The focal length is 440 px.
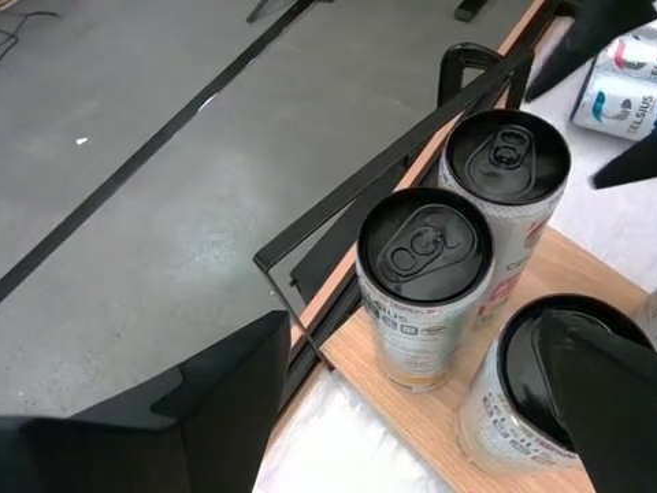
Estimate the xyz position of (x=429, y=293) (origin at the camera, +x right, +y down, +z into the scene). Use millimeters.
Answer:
(38, 18, 163)

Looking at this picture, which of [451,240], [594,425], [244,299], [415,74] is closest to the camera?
[594,425]

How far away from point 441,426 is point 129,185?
60.98 inches

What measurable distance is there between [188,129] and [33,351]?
0.874 m

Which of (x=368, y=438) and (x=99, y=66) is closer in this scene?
(x=368, y=438)

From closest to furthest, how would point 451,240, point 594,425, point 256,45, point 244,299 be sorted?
point 594,425, point 451,240, point 244,299, point 256,45

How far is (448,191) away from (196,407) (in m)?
0.142

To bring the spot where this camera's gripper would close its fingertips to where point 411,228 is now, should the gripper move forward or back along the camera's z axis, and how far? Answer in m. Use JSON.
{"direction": "forward", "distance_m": 0.069}

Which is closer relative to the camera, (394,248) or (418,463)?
(394,248)

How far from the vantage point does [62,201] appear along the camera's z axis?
1.587 m

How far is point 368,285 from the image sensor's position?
17.0cm

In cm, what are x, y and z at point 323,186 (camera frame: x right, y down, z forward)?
(-1.2, -19.7, 147.8)

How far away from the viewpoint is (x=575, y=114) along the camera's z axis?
0.413 metres

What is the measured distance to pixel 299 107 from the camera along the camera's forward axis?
167.8cm

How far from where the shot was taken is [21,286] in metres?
1.442

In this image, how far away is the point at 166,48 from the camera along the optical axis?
1943mm

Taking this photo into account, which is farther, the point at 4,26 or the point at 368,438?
the point at 4,26

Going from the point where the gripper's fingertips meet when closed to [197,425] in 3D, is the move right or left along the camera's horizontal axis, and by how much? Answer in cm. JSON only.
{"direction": "left", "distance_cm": 3.9}

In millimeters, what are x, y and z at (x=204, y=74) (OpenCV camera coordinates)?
(-492, -690, 1832)

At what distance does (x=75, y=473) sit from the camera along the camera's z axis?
4.3cm

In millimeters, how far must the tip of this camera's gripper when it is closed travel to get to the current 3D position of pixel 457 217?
82

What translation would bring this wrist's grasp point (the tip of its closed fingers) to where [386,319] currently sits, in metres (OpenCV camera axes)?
(0.004, 0.010, 0.073)

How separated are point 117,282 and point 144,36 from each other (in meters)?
1.197

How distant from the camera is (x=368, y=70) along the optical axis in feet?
5.675

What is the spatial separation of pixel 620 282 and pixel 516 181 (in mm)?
193

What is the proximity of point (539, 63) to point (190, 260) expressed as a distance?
1.159m

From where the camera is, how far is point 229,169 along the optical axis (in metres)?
1.571
